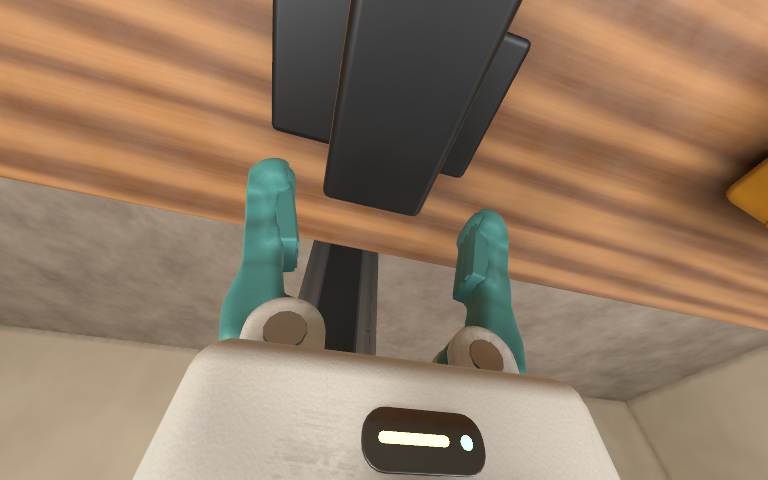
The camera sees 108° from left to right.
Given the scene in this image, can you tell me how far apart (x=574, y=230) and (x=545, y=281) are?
0.325 ft

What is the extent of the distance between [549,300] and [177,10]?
2027 mm

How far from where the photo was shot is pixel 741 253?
0.374 m

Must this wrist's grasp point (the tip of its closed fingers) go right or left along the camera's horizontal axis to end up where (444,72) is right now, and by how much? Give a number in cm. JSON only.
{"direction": "right", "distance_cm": 2.9}

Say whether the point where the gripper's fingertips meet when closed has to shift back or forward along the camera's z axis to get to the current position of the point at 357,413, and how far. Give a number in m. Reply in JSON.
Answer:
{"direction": "back", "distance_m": 0.080}

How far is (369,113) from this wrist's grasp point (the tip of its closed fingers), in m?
0.058

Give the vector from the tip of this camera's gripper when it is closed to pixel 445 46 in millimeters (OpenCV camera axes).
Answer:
(28, -72, 5)

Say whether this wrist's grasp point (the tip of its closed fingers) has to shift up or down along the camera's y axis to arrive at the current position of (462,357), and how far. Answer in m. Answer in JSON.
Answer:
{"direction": "down", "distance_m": 0.044}

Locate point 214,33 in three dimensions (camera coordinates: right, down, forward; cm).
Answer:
(-13.0, -15.9, 21.7)

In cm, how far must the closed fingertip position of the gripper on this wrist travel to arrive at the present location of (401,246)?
25.0

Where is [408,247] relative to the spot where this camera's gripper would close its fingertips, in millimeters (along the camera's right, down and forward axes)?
(32, 25, 249)

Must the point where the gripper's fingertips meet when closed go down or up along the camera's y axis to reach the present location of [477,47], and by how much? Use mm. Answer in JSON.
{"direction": "up", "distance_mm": 71}

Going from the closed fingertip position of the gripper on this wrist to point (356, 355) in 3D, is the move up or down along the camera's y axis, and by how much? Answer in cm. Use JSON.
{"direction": "down", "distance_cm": 3.5}

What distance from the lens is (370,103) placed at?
14.5 cm

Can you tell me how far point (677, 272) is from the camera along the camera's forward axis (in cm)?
40.1

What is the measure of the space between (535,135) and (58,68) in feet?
1.369

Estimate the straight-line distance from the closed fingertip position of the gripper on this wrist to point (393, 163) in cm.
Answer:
5.7

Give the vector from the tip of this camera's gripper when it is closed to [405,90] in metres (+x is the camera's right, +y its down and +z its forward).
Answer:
(0.011, -0.059, 0.018)

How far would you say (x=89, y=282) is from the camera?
1671 mm

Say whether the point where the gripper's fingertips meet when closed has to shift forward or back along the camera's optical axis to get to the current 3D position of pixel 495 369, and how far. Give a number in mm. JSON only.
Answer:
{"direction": "back", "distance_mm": 52}
